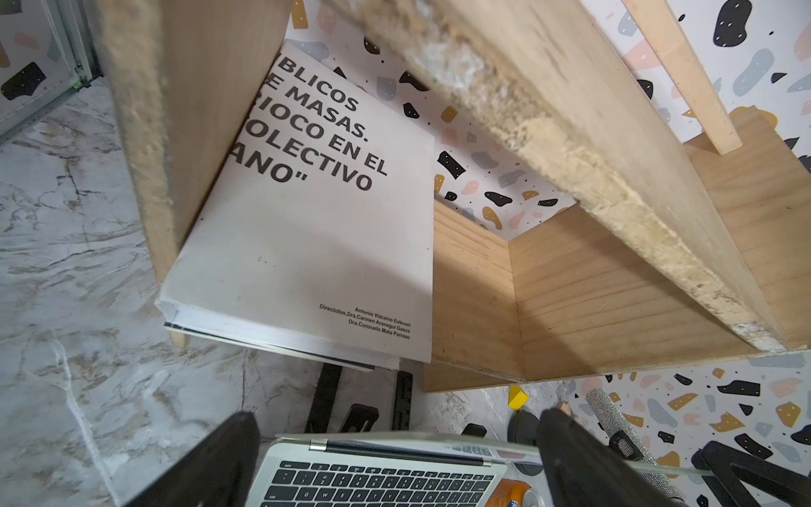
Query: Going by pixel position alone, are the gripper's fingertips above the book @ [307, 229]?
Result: No.
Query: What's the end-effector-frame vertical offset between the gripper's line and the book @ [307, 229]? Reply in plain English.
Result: A correction of 2.6 cm up.
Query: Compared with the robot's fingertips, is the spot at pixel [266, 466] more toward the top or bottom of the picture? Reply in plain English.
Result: The spot at pixel [266, 466] is closer to the bottom edge than the robot's fingertips.
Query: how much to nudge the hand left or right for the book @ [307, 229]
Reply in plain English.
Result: Looks like 5.9 cm to the left.
